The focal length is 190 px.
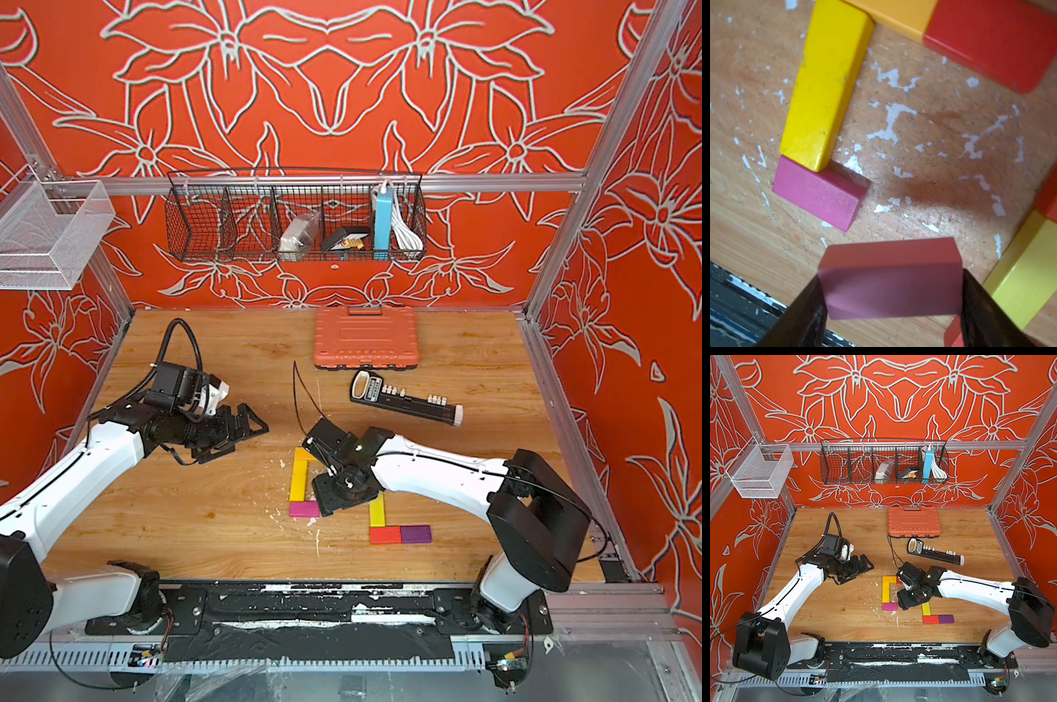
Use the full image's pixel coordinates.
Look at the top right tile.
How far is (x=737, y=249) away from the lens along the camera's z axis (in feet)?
0.621

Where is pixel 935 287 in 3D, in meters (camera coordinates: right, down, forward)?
(0.022, 0.044, 0.081)

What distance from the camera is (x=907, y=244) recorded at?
89 millimetres

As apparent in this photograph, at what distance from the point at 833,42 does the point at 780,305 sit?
0.725ft

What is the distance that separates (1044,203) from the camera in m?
0.106

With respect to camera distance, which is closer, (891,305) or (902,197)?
(891,305)

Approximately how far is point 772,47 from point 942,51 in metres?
0.110

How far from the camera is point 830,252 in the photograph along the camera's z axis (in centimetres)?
9.2

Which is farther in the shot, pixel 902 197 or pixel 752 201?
pixel 752 201

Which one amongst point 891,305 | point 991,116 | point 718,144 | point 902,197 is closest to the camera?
point 891,305

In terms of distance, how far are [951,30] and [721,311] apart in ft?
1.041

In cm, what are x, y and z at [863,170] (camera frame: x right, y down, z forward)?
(-1.4, -0.2, 13.8)

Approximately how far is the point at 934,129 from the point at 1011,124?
4.4cm

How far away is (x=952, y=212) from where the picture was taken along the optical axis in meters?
0.129

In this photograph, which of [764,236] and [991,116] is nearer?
[991,116]

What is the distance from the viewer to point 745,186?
0.548 ft

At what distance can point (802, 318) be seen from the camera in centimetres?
7.0

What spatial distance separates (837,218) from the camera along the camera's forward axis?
13.5 centimetres

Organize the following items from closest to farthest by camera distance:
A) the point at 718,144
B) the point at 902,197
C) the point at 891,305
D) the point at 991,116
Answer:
the point at 891,305 < the point at 991,116 < the point at 902,197 < the point at 718,144

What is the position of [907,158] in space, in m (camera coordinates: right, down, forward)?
(0.016, -0.009, 0.128)

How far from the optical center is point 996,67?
9.0 centimetres

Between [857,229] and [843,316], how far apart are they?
0.066 metres

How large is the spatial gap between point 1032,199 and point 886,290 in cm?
10.0
